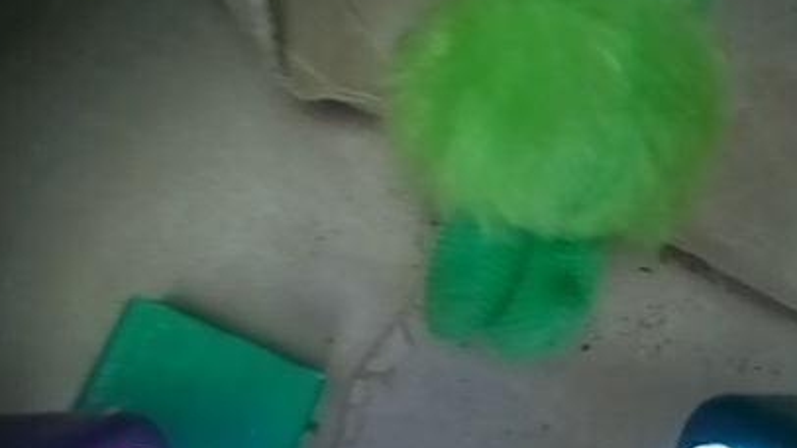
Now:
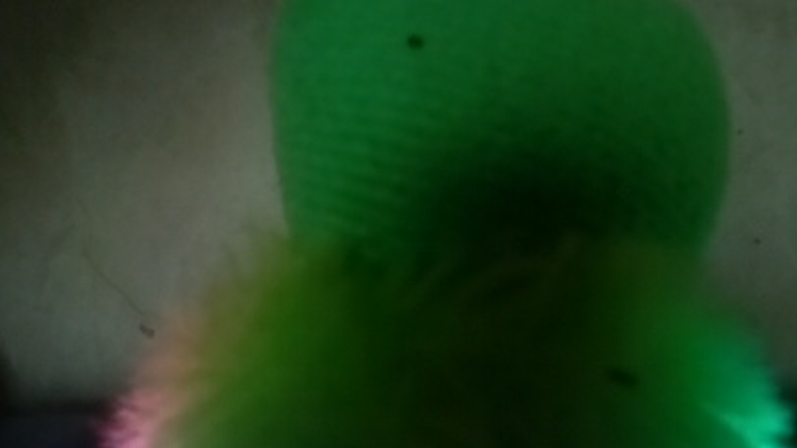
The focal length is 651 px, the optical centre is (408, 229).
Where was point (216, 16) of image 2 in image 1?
out of view
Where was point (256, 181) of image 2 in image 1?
out of view
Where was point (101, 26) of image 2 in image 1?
out of view
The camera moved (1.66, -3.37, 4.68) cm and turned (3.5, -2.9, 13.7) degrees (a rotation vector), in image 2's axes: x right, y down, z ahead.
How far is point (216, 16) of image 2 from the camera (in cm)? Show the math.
Same point in image 1: out of view, so can't triangulate
Depth by eye ≈ 7.3 cm
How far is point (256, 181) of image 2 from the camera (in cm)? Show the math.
Same point in image 1: out of view, so can't triangulate
Depth by eye ≈ 6.9 cm
